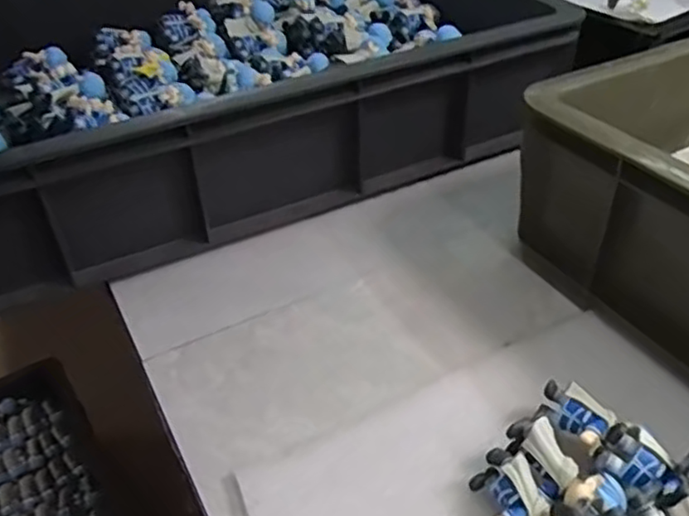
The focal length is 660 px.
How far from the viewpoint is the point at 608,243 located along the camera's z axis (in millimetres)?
440

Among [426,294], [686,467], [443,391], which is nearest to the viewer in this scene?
[686,467]

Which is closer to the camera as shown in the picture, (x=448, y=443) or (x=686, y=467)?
(x=686, y=467)

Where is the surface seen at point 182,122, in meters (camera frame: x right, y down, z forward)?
(-0.109, -0.092, 0.442)

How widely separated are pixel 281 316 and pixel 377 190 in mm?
161

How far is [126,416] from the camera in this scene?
130.9 centimetres

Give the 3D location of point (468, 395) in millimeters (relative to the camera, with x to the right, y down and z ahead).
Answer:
(75, 83, 403)

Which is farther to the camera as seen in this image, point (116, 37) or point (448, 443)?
point (116, 37)

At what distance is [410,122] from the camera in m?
0.55

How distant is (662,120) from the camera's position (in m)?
0.52

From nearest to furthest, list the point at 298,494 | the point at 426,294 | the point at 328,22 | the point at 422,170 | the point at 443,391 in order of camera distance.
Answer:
the point at 298,494 → the point at 443,391 → the point at 426,294 → the point at 422,170 → the point at 328,22

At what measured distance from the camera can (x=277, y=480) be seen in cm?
36.5

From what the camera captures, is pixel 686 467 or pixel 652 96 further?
pixel 652 96

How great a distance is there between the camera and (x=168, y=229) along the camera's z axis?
1.672 feet

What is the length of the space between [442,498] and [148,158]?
0.28 meters

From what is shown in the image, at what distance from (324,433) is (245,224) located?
0.20 meters

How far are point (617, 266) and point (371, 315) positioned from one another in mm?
168

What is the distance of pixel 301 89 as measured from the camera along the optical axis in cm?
46.8

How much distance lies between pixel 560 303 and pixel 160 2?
2.105ft

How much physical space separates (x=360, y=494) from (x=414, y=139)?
313mm

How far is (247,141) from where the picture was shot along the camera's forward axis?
0.48 m

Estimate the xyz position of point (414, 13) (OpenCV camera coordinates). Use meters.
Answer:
(0.074, -0.262, 0.707)

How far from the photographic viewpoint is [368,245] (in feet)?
1.72
